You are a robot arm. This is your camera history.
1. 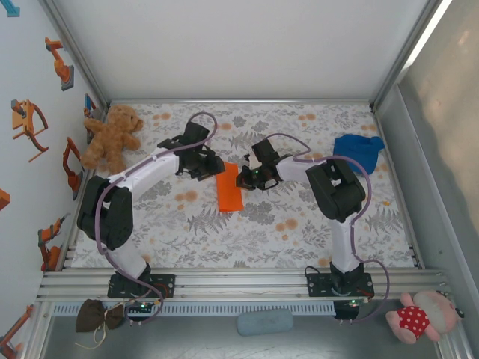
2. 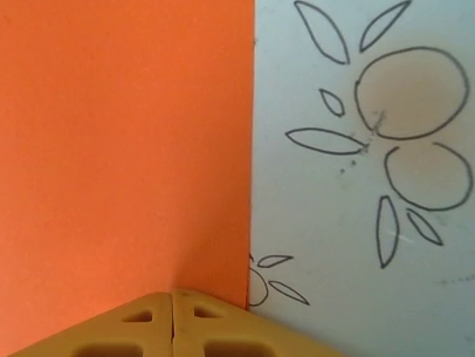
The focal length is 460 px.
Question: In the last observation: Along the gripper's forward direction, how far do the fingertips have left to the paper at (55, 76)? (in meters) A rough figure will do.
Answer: 0.03 metres

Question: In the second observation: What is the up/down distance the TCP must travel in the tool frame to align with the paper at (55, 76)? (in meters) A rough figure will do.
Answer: up 0.04 metres

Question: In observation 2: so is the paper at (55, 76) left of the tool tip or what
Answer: yes

